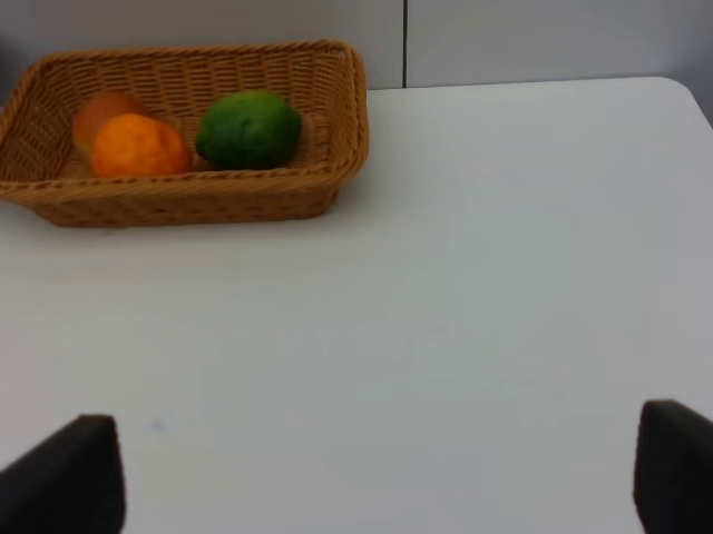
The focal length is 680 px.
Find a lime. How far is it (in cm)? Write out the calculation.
Pixel: (251, 128)
Edge pixels: (199, 130), (300, 130)
Apparent span = 300 - 199 = 101 px
Physical span ≈ 8.2 cm
Depth = focal length · physical span / apparent span = 680 · 8.2 / 101 = 55.2 cm
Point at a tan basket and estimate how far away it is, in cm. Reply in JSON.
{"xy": [287, 67], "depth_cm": 63.1}
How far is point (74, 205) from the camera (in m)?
0.516
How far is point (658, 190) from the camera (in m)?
0.568
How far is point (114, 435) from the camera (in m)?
0.119
